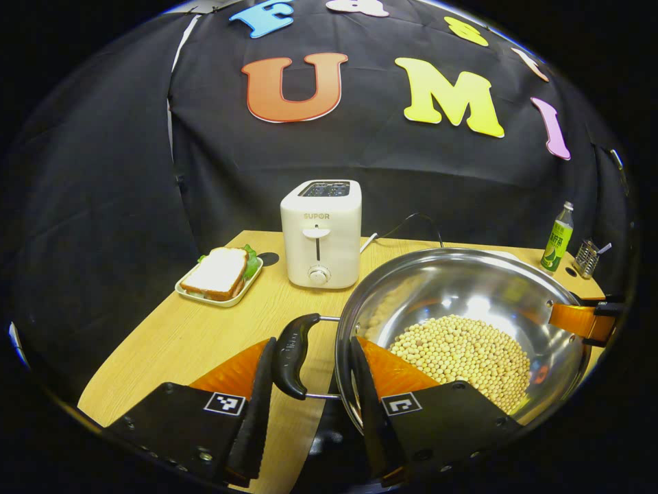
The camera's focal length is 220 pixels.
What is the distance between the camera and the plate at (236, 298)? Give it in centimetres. About 30.7 cm.
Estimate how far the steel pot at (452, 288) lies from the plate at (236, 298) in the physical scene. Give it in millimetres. About 303 mm.
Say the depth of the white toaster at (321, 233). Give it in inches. About 11.8 in.
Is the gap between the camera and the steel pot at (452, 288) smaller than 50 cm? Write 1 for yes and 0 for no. 1
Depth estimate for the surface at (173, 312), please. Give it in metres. About 0.273 m.
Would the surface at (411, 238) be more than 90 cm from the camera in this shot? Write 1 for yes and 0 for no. 0
